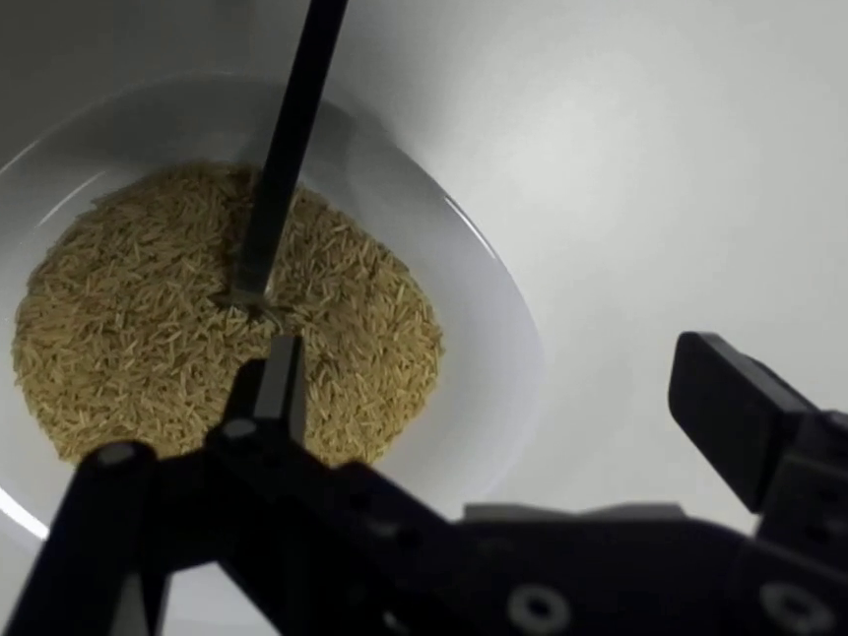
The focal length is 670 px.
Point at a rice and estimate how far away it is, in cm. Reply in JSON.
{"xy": [131, 351], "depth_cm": 25.1}
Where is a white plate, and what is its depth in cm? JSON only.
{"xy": [183, 120], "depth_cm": 20.9}
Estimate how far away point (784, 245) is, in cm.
28.2
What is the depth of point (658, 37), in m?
0.241
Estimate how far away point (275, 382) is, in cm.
13.2
